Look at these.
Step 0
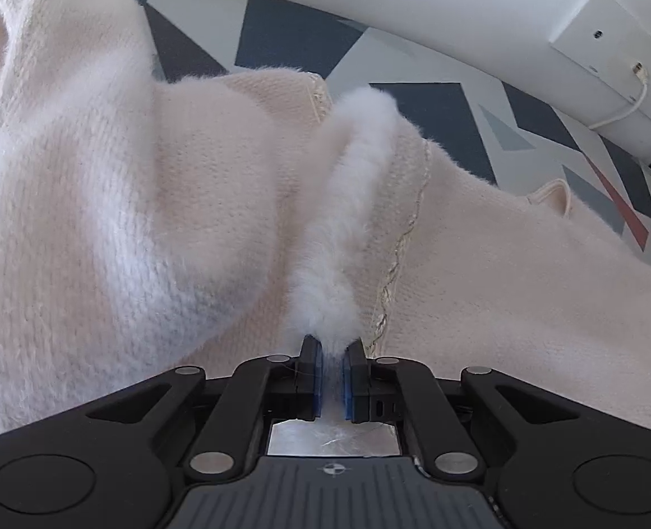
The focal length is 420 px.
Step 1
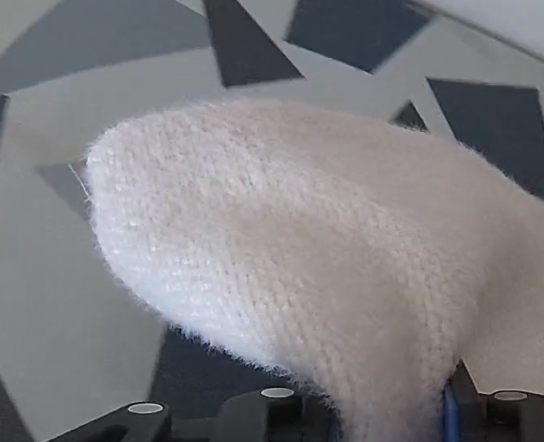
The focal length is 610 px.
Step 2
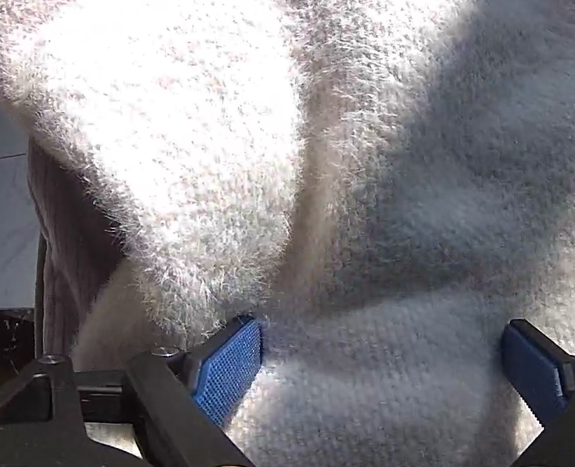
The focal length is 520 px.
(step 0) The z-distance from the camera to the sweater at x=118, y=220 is eleven centimetres.
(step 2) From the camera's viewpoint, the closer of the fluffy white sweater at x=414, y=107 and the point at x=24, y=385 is the point at x=24, y=385.
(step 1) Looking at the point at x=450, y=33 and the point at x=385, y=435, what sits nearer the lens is the point at x=385, y=435.
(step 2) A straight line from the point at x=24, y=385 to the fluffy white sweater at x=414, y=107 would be twelve centimetres long.
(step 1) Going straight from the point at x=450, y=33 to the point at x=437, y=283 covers thirty-four centimetres.
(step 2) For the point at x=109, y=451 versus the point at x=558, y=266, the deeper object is the point at x=558, y=266.
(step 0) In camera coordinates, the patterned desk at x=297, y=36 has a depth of twenty-nine centimetres.
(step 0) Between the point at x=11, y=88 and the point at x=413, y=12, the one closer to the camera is the point at x=11, y=88.
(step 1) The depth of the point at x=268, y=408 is ten centimetres.
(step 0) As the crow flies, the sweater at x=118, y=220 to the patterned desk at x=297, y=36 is twenty-four centimetres.
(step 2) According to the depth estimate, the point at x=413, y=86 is fourteen centimetres from the camera.
